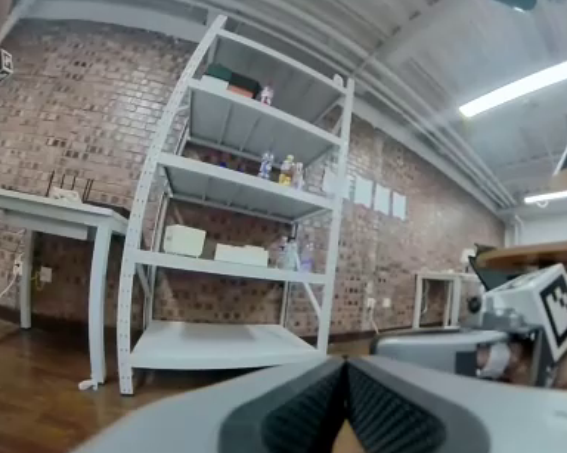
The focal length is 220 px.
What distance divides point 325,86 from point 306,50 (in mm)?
793

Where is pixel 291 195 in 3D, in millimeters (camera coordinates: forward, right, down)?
(1110, 38, -155)

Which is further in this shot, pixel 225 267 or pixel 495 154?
pixel 495 154

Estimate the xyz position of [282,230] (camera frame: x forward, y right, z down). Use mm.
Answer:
(1717, -7, 33)

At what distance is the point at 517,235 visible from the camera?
128.29 inches

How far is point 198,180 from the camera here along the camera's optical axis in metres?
1.216

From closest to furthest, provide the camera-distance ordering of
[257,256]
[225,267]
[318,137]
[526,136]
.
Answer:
[225,267] < [257,256] < [318,137] < [526,136]

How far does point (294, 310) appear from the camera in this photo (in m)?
1.655

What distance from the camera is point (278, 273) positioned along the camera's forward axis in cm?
104.6

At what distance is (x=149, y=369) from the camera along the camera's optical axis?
0.963 metres

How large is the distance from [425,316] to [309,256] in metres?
1.991

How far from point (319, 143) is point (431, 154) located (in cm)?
223.4

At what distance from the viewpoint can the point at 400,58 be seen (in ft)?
5.287

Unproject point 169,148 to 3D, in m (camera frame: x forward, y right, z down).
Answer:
(1.525, -0.816, -0.554)

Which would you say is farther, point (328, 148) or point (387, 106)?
point (387, 106)

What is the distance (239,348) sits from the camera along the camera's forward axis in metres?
1.021

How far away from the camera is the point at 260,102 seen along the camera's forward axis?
110.6 centimetres

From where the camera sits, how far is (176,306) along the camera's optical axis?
1371mm

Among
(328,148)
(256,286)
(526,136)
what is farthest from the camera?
(526,136)

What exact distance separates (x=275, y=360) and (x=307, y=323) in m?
0.752

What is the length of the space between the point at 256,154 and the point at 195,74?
82.5 cm

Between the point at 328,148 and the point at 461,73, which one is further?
the point at 461,73

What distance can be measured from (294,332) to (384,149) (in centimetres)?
207.1
